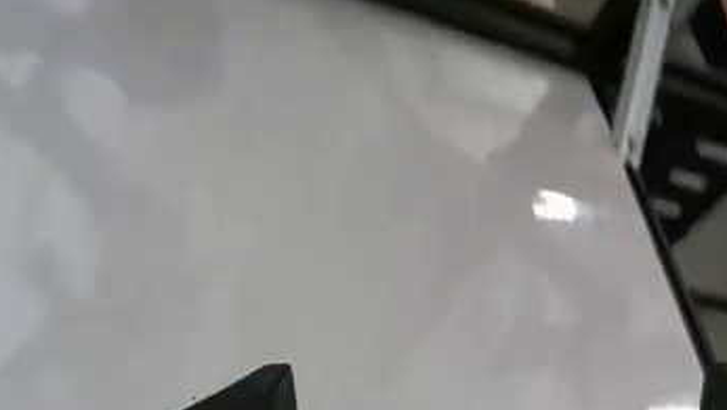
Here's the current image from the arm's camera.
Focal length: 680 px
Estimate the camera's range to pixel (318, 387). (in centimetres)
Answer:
31.0 centimetres
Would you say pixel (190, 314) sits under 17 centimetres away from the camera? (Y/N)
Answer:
N
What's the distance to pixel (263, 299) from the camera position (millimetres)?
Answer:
334 millimetres
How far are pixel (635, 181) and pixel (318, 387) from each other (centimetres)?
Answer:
35.5 centimetres
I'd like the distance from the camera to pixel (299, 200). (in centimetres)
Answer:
38.8 centimetres
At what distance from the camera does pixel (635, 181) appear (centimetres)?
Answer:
54.5 centimetres
